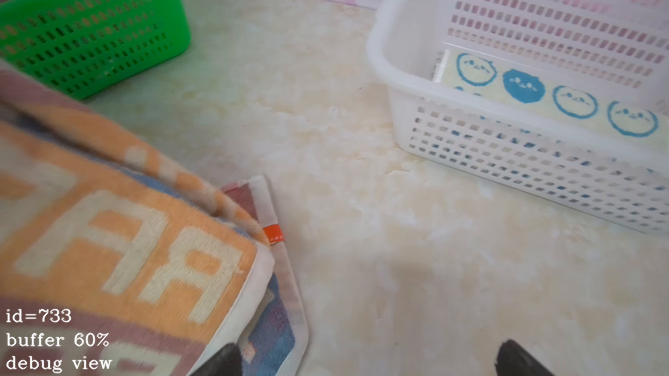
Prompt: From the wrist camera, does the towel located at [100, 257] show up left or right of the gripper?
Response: left

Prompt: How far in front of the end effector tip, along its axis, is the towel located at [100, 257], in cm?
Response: 3.8

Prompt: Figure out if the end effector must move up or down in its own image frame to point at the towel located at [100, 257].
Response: up

